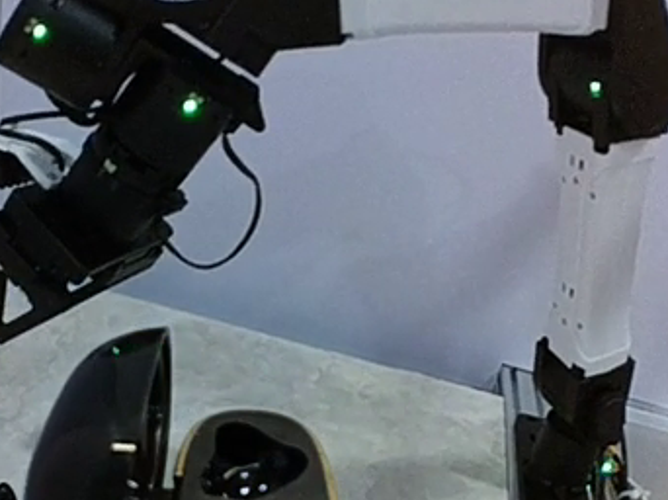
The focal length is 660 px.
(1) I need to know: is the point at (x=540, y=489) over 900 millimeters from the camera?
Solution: No.
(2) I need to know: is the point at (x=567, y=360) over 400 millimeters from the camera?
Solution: Yes.
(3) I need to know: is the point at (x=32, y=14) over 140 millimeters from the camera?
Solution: Yes.
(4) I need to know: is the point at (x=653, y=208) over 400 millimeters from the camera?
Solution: Yes.
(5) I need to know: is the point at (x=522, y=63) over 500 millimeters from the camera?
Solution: Yes.
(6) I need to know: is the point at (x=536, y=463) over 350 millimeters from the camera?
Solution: Yes.
